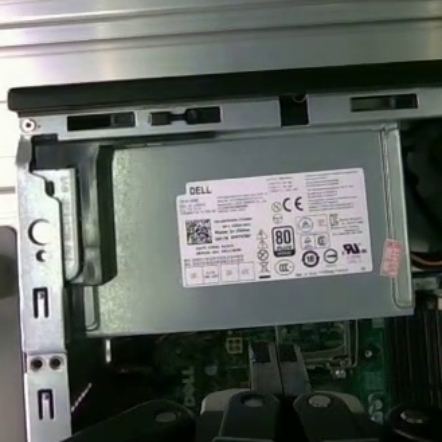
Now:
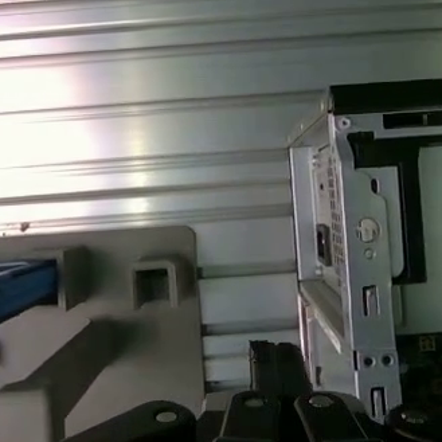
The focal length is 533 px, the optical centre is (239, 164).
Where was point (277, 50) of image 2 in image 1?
[103, 51]
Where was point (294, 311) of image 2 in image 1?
hidden
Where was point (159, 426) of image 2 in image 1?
on the gripper
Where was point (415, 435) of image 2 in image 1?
on the gripper
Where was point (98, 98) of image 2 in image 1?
out of view
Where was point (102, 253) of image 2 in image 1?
out of view
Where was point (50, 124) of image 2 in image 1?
out of view
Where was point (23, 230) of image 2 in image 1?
out of view
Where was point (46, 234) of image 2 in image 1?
out of view
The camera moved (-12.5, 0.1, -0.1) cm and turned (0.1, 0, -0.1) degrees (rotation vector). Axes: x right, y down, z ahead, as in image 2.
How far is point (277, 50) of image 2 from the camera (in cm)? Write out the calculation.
Same point in image 1: (103, 51)
Lens distortion: small
Corrected for the turn = (103, 51) rotated by (-0.1, 0, 0.1) degrees = (103, 52)
Disparity in x = 103 - 277 = -174 px
Pixels from centre = 103 - 239 = -136 px
Depth = (focal length * move right - pixels from centre * move ahead) / disparity = (533 * (-12.5) - (-136) * (-0.1)) / (-174) = (-6662.5 - 13.6) / (-174) = -6676.1 / (-174) = 38.4 cm
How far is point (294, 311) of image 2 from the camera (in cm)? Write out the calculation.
Same point in image 1: hidden, so can't triangulate
Depth by eye ≈ 37.2 cm
